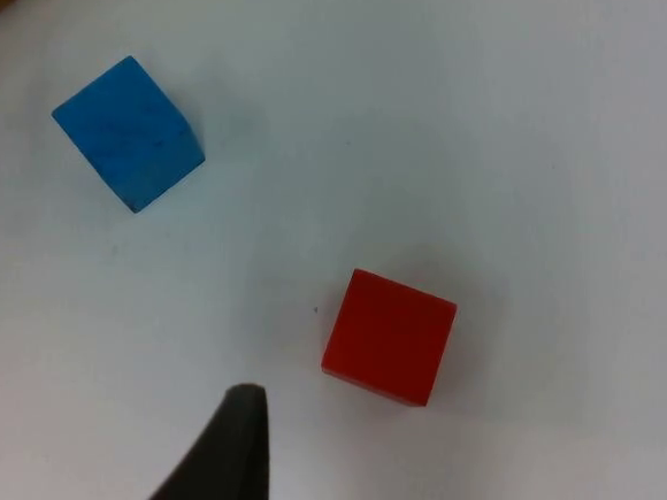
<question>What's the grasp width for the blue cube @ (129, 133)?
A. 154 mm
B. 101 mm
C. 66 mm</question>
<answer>C</answer>
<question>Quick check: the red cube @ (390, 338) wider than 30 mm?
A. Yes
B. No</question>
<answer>A</answer>
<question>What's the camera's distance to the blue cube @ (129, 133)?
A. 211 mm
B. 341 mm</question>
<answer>B</answer>
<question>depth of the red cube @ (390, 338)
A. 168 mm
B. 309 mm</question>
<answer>B</answer>
